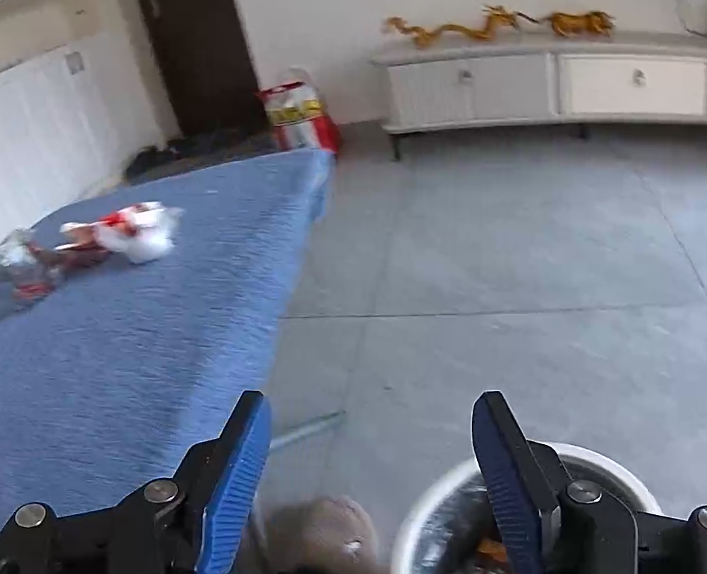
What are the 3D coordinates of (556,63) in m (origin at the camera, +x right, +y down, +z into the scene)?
(0.677, -0.753, 1.315)

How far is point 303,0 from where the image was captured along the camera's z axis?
1.626m

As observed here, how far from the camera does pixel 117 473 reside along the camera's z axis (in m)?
0.235

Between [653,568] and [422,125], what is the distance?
1660 mm

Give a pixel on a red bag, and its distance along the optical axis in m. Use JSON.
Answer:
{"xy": [299, 115], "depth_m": 1.722}

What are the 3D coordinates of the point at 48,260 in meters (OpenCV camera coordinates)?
(-0.359, -0.030, 0.458)

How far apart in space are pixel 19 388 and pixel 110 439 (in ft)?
0.514

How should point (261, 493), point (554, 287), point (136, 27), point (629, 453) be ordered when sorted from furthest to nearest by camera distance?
1. point (136, 27)
2. point (554, 287)
3. point (261, 493)
4. point (629, 453)

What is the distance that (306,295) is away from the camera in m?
1.124

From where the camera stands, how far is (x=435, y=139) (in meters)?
1.773

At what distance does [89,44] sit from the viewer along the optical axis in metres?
2.155

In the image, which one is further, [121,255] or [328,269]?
[328,269]

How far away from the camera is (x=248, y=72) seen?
2490mm

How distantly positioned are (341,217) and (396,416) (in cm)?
77.6

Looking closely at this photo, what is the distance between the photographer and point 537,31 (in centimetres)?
142.4

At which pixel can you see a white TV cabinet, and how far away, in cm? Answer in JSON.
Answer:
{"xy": [586, 81], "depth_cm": 131.8}

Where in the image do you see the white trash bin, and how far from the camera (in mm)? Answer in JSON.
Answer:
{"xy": [414, 559], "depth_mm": 353}

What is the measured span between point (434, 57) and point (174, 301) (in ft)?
4.490

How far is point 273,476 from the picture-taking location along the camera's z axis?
72.4 cm

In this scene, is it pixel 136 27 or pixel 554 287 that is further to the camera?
pixel 136 27
